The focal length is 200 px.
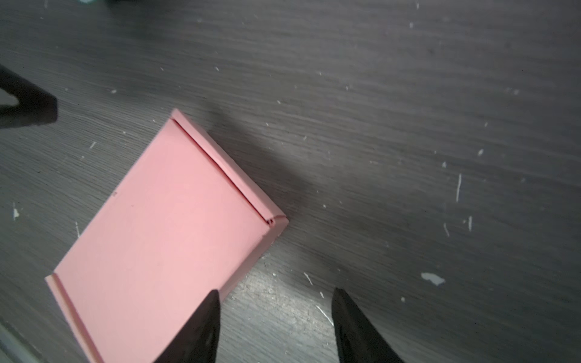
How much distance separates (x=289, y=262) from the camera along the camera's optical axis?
0.493ft

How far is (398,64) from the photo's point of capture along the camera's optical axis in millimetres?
144

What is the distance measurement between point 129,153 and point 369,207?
22.3 cm

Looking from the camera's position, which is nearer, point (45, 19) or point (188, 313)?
point (188, 313)

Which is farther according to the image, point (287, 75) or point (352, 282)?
point (287, 75)

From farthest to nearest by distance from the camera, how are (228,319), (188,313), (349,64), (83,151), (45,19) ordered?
1. (45,19)
2. (83,151)
3. (349,64)
4. (188,313)
5. (228,319)

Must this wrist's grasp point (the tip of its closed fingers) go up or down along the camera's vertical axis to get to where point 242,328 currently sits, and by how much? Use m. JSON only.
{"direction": "down", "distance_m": 0.053}

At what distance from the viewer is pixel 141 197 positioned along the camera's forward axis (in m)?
0.139

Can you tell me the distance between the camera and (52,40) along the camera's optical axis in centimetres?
25.2

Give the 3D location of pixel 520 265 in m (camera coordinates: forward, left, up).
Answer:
(0.116, -0.138, -0.044)

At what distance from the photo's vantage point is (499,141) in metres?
0.124

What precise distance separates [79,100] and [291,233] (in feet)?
0.899

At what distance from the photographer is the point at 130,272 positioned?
5.31 inches

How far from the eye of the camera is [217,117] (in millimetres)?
179

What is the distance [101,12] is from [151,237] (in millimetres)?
268

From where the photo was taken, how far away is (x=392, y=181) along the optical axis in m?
0.138

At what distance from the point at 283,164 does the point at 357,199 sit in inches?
2.35

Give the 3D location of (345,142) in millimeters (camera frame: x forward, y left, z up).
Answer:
(148, -48, 28)

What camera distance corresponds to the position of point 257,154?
0.165 metres

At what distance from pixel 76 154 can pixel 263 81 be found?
0.219m

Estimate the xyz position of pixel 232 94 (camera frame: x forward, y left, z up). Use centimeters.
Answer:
(17.7, 4.1, 7.2)

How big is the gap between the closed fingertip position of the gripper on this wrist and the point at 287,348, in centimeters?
7.8

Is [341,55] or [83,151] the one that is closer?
[341,55]

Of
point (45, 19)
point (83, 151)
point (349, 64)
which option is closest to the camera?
point (349, 64)

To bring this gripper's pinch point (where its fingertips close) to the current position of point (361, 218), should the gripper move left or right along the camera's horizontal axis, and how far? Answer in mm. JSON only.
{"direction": "right", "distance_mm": 56}

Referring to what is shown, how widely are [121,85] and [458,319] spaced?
0.335m

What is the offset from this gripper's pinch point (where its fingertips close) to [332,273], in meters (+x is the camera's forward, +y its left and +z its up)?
(0.047, -0.036, -0.008)
